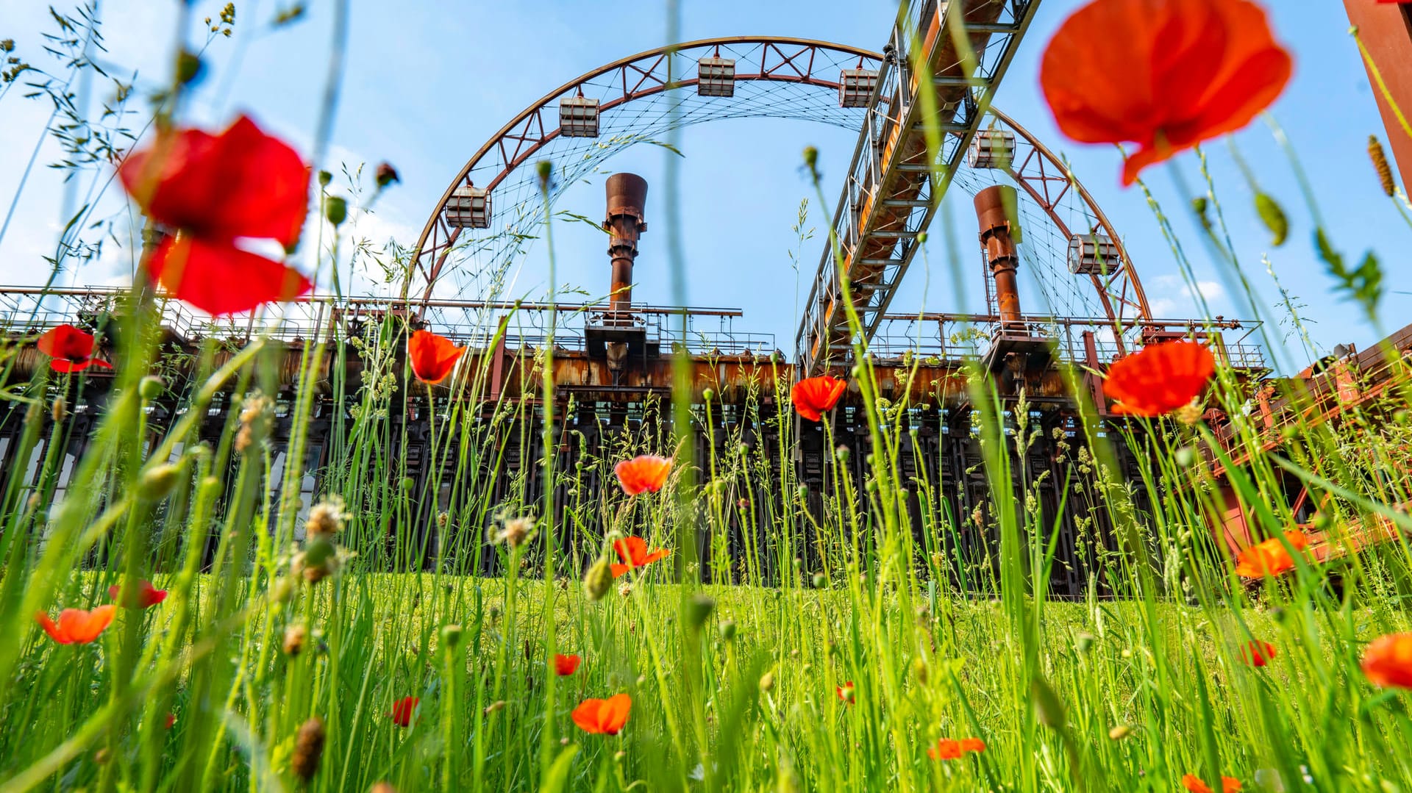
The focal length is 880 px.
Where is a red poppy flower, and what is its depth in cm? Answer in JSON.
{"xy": [222, 213], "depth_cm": 32.7}
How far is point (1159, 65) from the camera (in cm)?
33.2
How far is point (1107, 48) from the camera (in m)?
0.331
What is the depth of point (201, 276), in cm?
33.0
